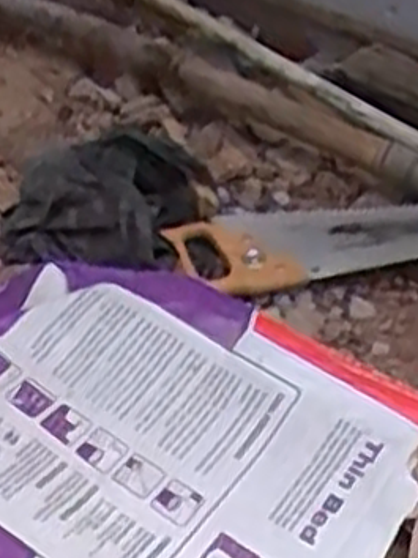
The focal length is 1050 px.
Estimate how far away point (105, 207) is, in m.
1.149
